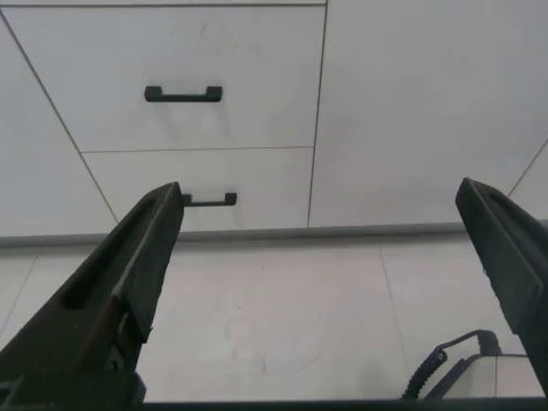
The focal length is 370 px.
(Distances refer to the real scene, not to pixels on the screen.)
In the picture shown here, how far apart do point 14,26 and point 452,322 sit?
2.817ft

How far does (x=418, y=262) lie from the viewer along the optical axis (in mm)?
835

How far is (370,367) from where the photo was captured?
69.6cm

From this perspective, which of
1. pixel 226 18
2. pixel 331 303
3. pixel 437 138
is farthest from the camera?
pixel 331 303

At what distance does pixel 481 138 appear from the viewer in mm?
595

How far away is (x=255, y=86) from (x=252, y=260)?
0.435m

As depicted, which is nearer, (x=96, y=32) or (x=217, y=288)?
(x=96, y=32)

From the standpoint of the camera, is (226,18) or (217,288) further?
(217,288)

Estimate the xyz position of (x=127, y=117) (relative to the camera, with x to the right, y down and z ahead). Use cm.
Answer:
(-21.0, -12.7, 55.1)

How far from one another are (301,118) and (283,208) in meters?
0.209

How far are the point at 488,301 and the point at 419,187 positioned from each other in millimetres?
316

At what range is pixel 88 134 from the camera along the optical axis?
0.572 m

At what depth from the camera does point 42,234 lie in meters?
0.753

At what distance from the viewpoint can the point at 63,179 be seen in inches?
25.33

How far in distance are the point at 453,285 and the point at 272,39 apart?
643mm

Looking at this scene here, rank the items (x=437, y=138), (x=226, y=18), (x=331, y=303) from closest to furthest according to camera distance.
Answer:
(x=226, y=18) < (x=437, y=138) < (x=331, y=303)

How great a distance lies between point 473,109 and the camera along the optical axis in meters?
0.551

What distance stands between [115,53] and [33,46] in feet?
0.314

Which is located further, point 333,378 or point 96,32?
point 333,378

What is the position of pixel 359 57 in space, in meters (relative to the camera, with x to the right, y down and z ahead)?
(0.112, -0.194, 0.486)

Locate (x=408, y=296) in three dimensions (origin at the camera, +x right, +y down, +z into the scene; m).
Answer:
(0.288, 0.195, 0.784)

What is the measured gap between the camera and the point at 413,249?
85.7cm

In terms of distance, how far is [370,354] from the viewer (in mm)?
711
